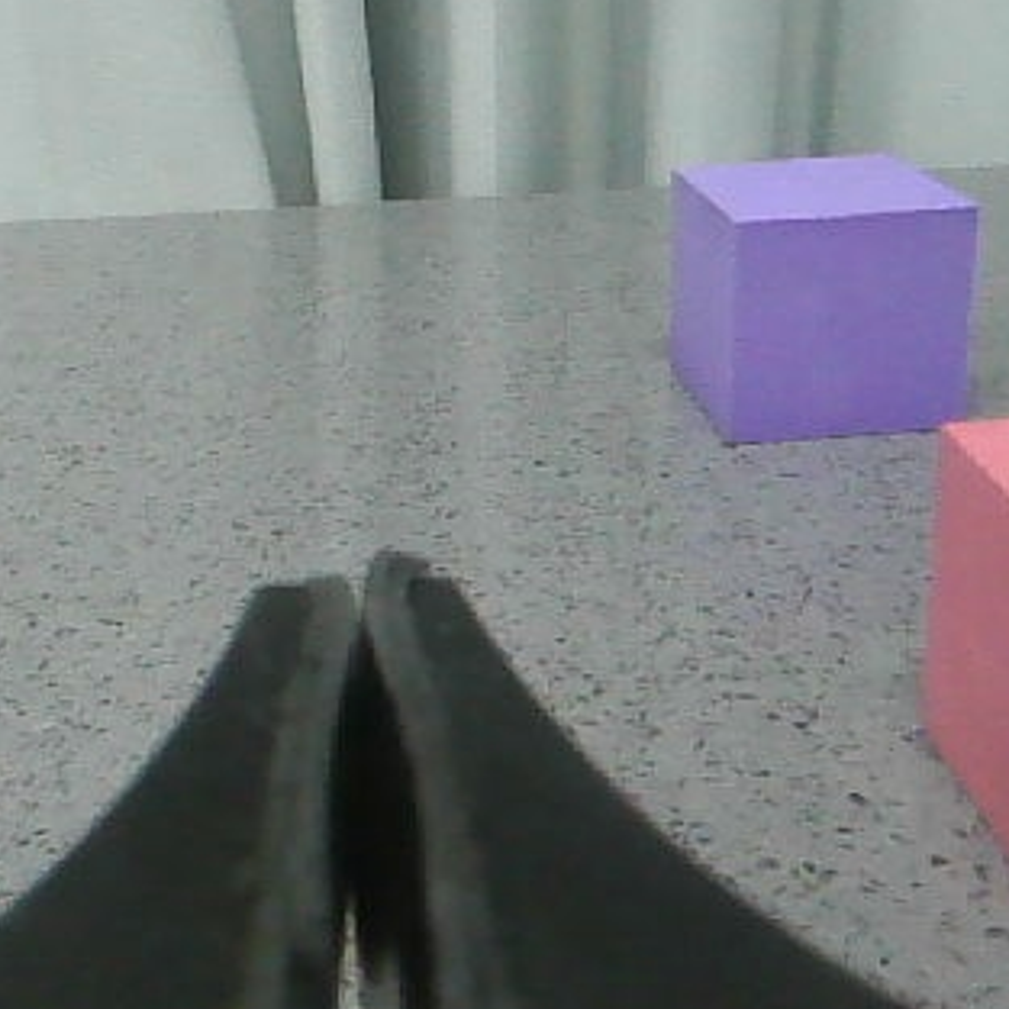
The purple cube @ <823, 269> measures 78 mm across.
